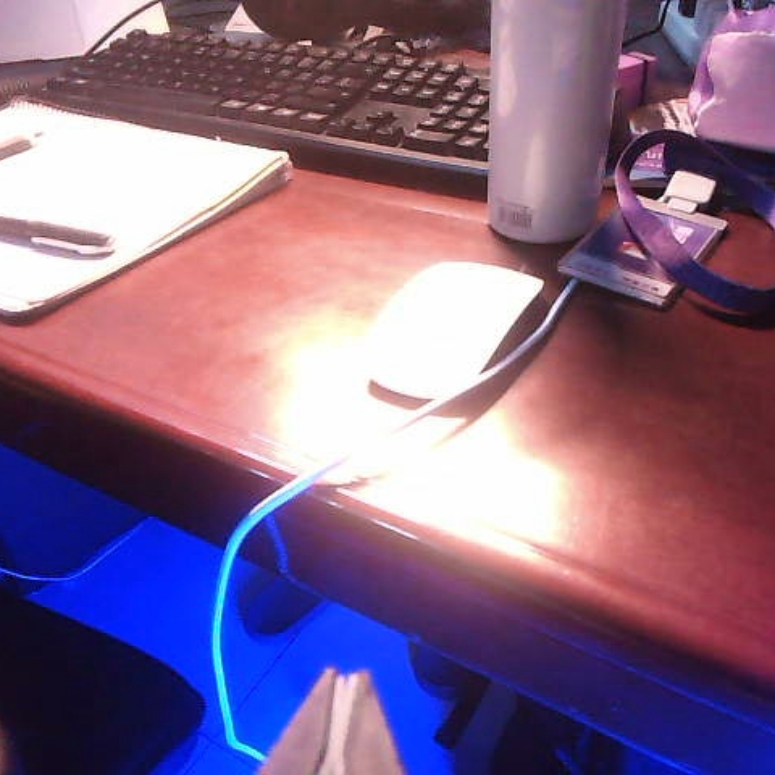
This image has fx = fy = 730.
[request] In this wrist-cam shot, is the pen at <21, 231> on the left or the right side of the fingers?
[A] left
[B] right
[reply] A
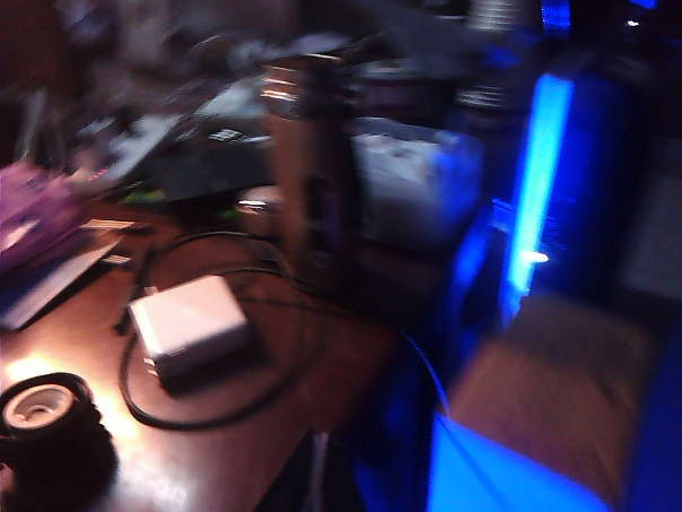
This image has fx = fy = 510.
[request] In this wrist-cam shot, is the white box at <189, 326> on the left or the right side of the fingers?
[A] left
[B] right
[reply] A
